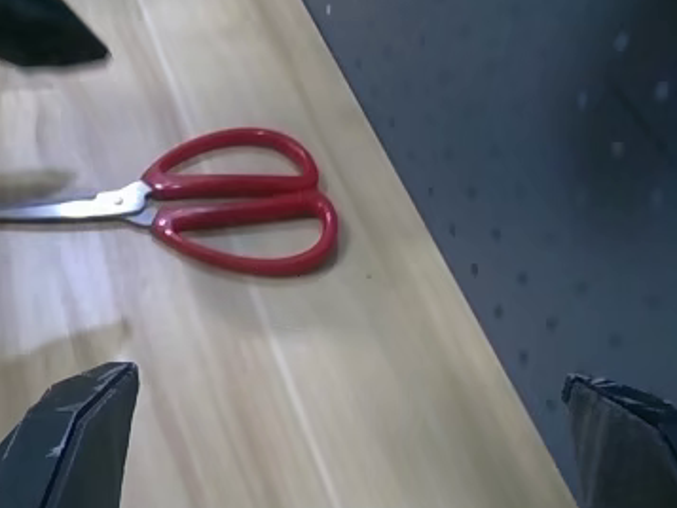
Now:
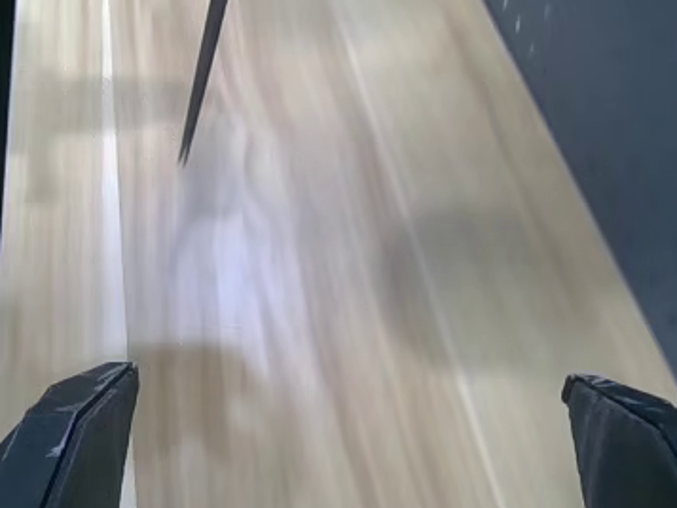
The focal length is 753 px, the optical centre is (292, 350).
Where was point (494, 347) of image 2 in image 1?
[307, 311]
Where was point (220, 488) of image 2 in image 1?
hidden
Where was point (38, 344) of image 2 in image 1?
out of view
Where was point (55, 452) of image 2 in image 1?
on the gripper
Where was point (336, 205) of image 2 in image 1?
[138, 178]
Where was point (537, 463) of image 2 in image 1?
[354, 422]
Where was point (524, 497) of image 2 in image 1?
[343, 457]
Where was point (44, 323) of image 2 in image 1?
out of view
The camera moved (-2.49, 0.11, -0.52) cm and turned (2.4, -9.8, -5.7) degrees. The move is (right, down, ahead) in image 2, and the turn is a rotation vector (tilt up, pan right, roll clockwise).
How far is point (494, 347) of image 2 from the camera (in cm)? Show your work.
In image 1: (307, 311)
Lens distortion: small
With the camera's turn undone = (307, 311) rotated by (-2.4, 9.8, 5.7) degrees = (440, 350)
Disparity in x = 440 - 494 = -54 px
Pixels from centre = 440 - 292 = 148 px
Depth = (focal length * move right - pixels from centre * move ahead) / disparity = (753 * (-2.49) - 148 * (-0.52)) / (-54) = (-1874.97 - (-76.96)) / (-54) = -1798.01 / (-54) = 33.3 cm
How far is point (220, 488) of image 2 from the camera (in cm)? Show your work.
In image 1: hidden, so can't triangulate
Estimated depth ≈ 28.0 cm
